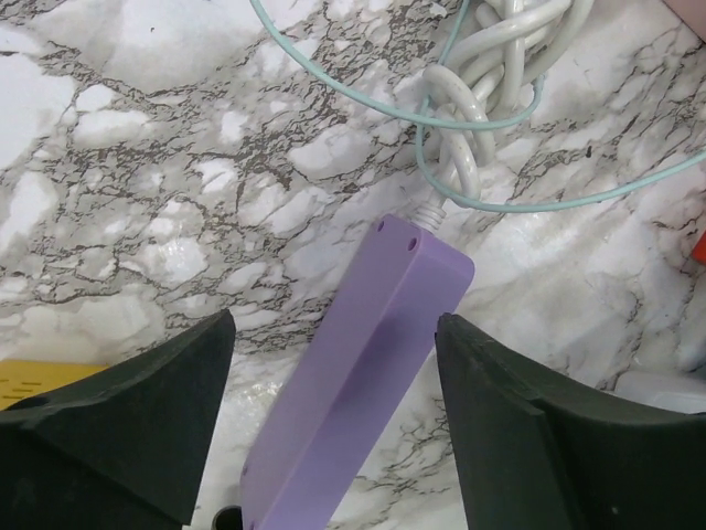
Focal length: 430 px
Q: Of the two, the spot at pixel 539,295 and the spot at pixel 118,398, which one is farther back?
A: spot at pixel 539,295
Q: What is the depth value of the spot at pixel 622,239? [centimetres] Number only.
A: 23.9
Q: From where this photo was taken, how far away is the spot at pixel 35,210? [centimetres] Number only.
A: 20.0
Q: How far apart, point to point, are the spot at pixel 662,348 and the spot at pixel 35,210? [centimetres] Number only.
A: 34.6
